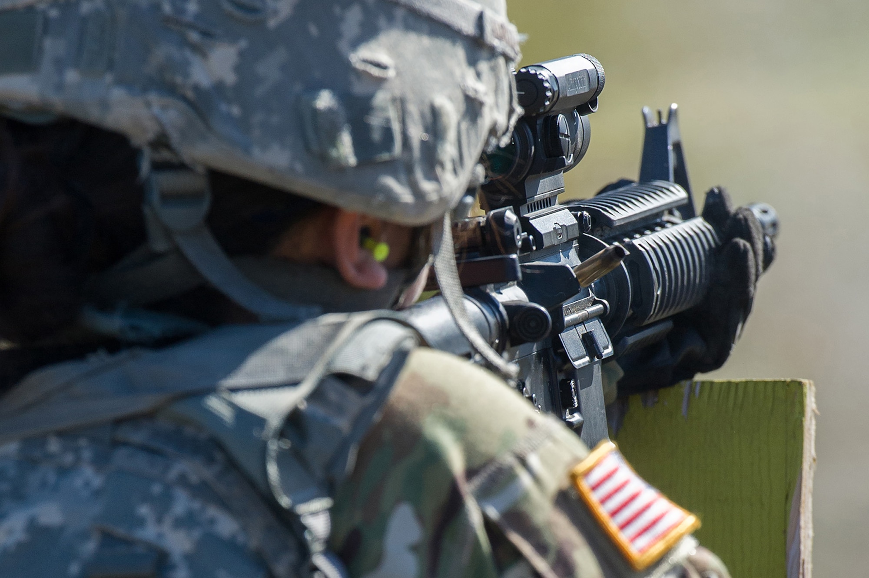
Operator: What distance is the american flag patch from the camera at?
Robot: 57.6 cm
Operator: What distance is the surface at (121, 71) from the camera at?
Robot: 56.6 cm
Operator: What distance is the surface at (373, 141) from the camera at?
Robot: 59.2 cm
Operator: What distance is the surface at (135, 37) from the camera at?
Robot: 56.6 cm
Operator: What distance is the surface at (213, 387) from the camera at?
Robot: 53.7 cm
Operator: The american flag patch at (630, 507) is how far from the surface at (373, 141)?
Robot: 17.0 cm
